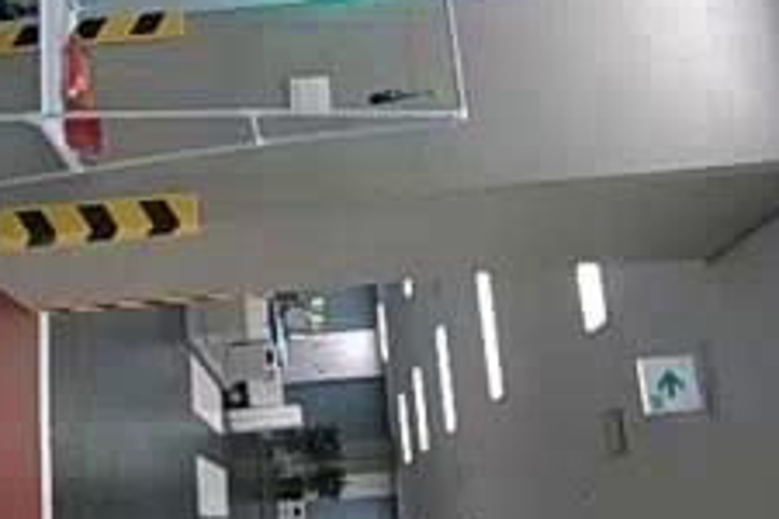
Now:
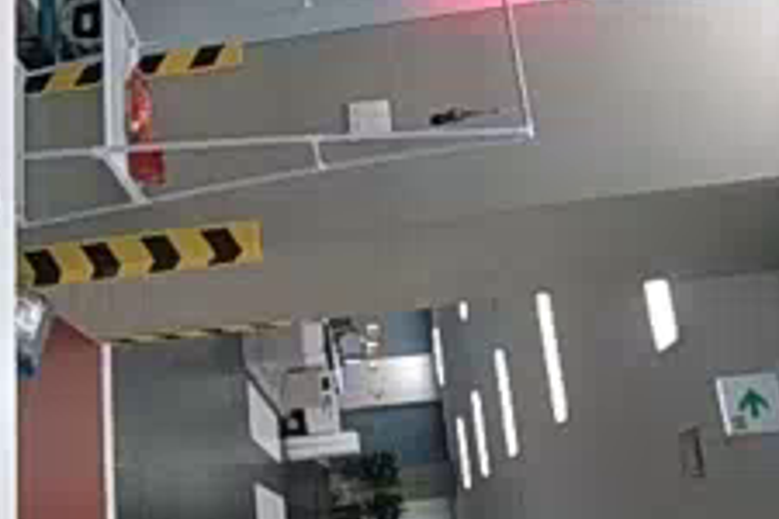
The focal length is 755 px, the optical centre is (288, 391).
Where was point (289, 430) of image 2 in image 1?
[231, 403]
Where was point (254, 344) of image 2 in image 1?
[197, 316]
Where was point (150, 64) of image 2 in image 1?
[89, 29]
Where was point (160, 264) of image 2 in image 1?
[98, 234]
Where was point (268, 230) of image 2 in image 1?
[207, 203]
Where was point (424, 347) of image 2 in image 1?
[368, 323]
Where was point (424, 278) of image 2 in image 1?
[362, 256]
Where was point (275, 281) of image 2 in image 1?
[214, 255]
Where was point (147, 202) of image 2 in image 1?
[84, 171]
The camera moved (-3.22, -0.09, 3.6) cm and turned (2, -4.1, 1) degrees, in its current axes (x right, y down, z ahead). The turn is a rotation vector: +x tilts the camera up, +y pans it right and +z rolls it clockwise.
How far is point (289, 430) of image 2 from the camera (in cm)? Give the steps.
Same point in image 1: (231, 403)
Lens distortion: small
With the camera's turn undone = (231, 403) rotated by (-2, 4.1, -1) degrees = (286, 430)
Shift in x = 286 - 289 = -3 px, too small to triangulate
Depth by eye ≈ 943.2 cm
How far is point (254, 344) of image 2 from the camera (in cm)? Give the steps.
Same point in image 1: (197, 316)
Lens distortion: small
With the camera's turn undone = (197, 316) rotated by (-2, 4.1, -1) degrees = (251, 344)
Shift in x = 251 - 254 = -3 px, too small to triangulate
Depth by eye ≈ 686.5 cm
